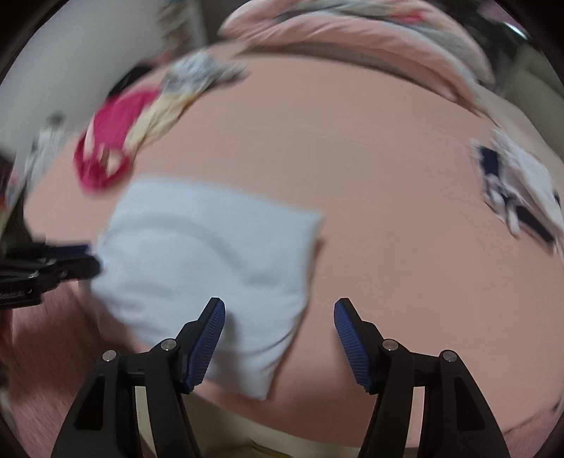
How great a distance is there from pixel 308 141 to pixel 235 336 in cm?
24.6

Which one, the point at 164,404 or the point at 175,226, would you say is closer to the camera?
the point at 164,404

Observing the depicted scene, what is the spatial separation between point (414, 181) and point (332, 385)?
0.25 meters

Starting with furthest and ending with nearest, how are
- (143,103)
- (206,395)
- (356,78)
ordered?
(356,78)
(143,103)
(206,395)

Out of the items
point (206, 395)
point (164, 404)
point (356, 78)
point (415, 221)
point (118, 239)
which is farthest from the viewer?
point (356, 78)

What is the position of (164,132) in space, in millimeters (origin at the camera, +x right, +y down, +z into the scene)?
(-198, -189, 293)

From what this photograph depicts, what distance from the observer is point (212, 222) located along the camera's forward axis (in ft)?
0.56

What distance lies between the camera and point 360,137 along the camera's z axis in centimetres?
27.0

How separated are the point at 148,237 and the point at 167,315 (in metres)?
0.07

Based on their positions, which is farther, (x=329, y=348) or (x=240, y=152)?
(x=240, y=152)

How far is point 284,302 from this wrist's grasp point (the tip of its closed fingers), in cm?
2.6

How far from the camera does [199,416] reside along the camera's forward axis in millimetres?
124

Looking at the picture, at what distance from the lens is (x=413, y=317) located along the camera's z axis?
15.9 cm

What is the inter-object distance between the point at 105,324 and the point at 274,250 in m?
0.19

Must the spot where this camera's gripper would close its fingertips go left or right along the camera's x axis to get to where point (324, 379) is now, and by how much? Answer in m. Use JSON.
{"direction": "right", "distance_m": 0.031}

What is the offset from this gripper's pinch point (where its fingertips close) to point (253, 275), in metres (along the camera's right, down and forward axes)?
(-0.022, -0.013, 0.030)

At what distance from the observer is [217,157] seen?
0.25 m

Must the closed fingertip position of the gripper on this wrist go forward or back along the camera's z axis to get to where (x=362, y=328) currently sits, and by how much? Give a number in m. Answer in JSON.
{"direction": "back", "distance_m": 0.042}

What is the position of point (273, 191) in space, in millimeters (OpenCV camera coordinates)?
(-9, -55, 223)

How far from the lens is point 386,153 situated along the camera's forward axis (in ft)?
0.84

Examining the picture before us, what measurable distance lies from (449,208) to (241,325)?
0.889 feet

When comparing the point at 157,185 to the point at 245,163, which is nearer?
the point at 157,185

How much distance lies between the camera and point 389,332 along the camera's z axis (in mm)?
155

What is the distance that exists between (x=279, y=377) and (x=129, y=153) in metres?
0.37

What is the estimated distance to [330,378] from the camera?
0.14 metres

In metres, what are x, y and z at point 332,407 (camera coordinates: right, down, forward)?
(0.039, 0.126, 0.129)

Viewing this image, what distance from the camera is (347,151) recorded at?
254mm
